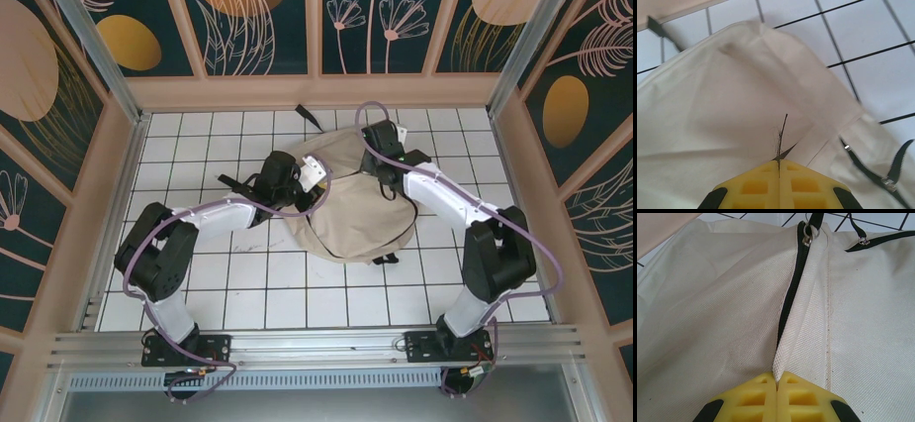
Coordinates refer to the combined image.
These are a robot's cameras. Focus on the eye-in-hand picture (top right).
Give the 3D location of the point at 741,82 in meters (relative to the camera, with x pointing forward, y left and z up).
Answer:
(0.262, 0.053, 0.036)

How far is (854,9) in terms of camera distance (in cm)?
28.1

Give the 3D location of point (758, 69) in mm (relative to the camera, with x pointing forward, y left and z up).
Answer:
(259, 26, 56)

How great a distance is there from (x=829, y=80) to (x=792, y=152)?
4.45 inches

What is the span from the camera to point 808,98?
0.238 m

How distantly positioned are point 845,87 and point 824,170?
118mm

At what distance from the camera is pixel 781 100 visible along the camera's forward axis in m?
0.245

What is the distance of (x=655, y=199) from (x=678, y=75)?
18.0 centimetres

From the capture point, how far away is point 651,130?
260 mm

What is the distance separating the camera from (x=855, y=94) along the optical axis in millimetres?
243

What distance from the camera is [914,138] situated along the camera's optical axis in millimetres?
216

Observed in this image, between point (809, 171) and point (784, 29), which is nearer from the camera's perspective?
point (809, 171)

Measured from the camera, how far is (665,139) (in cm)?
25.5

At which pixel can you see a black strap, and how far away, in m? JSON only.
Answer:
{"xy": [871, 173], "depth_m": 0.204}

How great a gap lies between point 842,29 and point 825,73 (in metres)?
0.089

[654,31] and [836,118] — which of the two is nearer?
[836,118]

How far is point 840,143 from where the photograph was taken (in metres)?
0.222
